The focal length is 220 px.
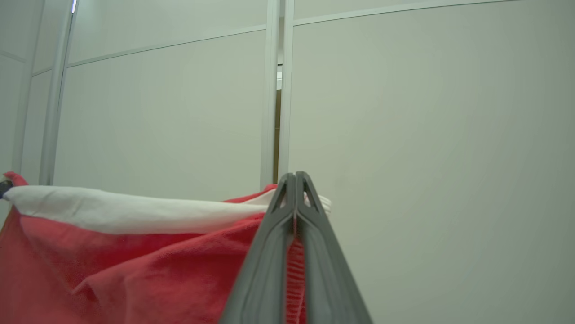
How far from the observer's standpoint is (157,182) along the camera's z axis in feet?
2.50

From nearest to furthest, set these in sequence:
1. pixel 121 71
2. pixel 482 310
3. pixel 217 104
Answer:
pixel 482 310, pixel 217 104, pixel 121 71

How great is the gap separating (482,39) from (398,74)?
8.82 inches

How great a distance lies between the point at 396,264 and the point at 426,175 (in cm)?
23.8

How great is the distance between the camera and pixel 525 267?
0.49m

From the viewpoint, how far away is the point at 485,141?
0.53m

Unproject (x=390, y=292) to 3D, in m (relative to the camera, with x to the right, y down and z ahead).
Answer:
(0.258, 0.333, 0.553)

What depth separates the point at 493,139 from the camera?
52.9 cm

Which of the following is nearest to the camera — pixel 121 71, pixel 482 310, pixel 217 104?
pixel 482 310

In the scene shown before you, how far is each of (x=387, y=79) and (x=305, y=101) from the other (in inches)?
9.19

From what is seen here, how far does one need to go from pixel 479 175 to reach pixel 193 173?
80.5 cm

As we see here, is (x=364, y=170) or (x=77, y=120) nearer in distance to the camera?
(x=364, y=170)

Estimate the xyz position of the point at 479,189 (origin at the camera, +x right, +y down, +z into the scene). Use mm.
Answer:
(468, 68, 529)

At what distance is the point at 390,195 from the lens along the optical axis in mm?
577

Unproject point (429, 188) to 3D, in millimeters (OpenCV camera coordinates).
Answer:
(358, 70, 557)

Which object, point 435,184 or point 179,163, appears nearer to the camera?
point 435,184

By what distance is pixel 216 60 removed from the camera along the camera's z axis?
2.468 feet

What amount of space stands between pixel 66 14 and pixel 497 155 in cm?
177.2

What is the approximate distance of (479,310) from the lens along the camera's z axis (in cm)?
50.2

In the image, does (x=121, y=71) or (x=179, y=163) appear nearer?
(x=179, y=163)

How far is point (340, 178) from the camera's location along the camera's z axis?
0.61 metres

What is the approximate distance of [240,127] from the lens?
0.70 metres

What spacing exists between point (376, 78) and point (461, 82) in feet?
0.69
